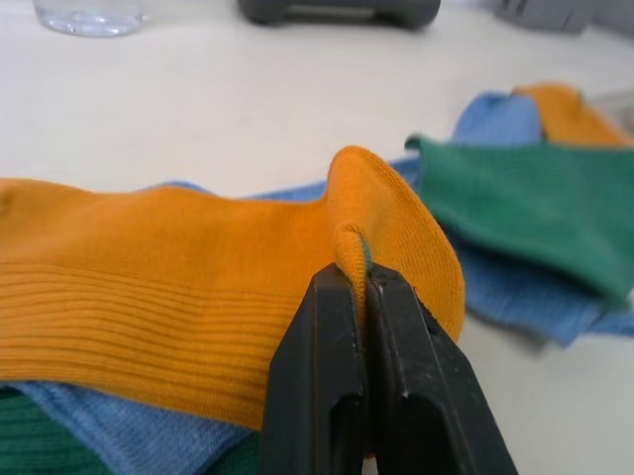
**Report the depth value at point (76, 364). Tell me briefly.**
It's roughly 8.4 centimeters from the lens.

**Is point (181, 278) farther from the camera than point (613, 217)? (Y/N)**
N

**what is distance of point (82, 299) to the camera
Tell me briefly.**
Around 9.7 centimeters.

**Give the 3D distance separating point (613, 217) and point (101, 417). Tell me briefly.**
Around 19.5 centimeters, point to point.

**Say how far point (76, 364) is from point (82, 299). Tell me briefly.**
That's roughly 1.9 centimeters.

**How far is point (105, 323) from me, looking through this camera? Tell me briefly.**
9.3 centimeters.

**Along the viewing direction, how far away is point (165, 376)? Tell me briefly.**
Depth: 8.9 centimeters.

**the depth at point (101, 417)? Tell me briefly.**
Looks like 8.4 centimeters.

